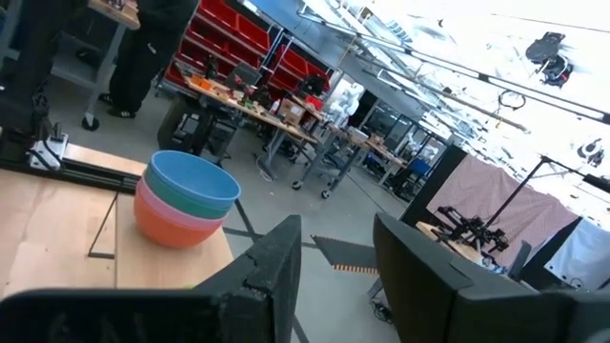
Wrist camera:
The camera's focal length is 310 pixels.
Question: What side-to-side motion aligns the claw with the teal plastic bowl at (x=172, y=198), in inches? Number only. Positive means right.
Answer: -7.9

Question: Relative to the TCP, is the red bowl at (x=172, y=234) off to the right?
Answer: No

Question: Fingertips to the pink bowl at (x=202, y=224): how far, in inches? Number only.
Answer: 15.6

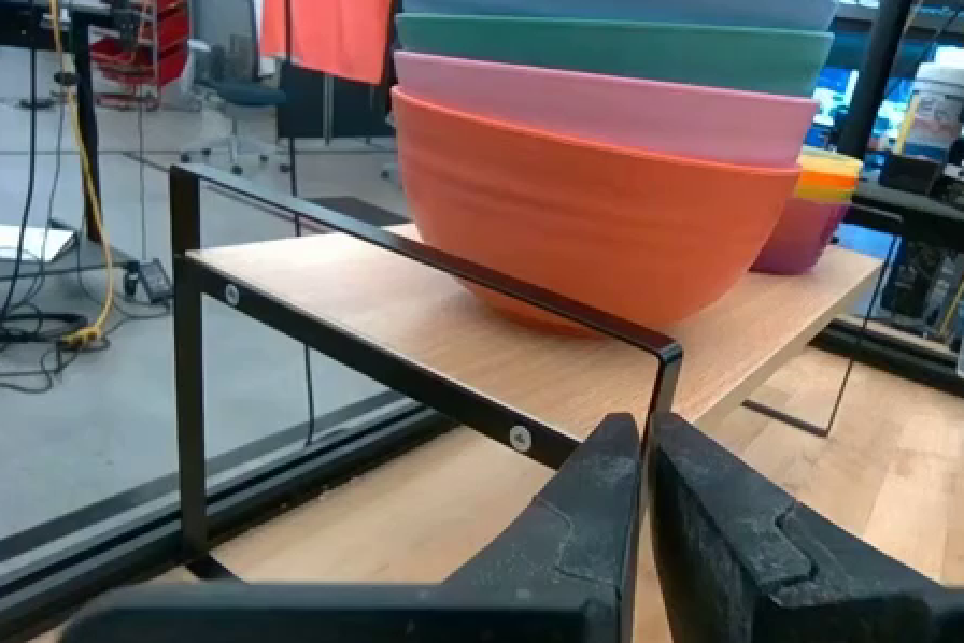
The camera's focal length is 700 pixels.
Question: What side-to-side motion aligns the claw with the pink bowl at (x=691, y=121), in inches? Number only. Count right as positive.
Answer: 0.7

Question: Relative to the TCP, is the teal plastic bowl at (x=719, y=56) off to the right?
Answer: Yes

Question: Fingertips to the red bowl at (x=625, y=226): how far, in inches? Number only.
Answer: 4.1

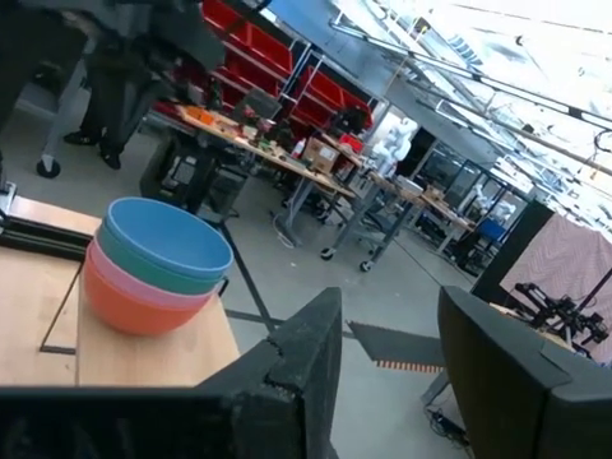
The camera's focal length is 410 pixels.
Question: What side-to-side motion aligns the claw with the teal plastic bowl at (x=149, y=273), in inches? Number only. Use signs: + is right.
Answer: -8.7

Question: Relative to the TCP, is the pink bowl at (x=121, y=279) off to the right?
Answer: No

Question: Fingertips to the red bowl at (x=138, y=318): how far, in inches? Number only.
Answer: 17.0

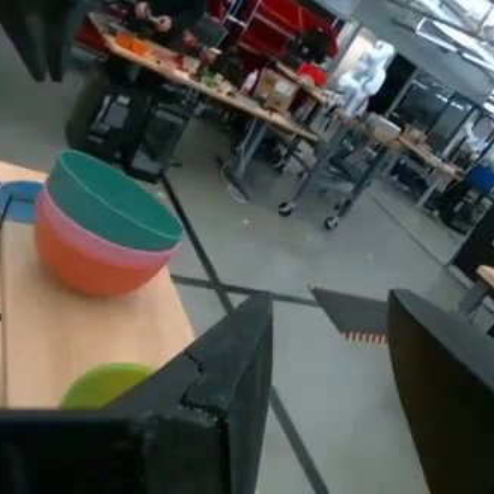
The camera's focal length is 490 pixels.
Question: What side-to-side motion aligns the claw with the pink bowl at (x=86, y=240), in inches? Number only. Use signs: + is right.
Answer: -7.4

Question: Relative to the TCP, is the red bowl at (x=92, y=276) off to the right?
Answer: No

